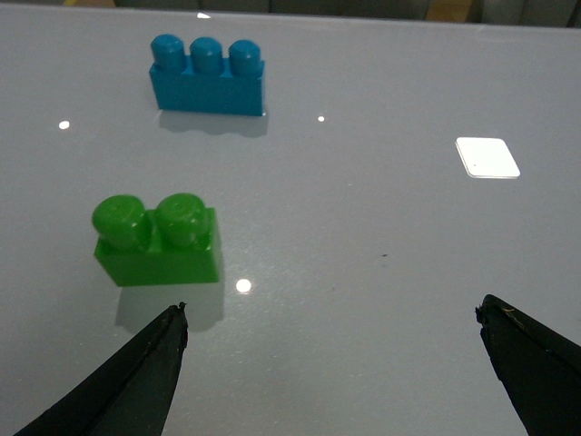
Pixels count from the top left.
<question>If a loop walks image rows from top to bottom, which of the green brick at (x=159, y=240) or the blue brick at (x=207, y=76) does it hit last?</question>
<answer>the green brick</answer>
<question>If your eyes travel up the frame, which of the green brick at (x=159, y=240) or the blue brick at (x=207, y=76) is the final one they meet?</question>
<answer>the blue brick</answer>
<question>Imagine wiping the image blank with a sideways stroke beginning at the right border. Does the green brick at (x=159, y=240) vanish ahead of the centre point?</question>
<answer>no</answer>
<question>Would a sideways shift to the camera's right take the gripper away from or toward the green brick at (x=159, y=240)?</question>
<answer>away from</answer>
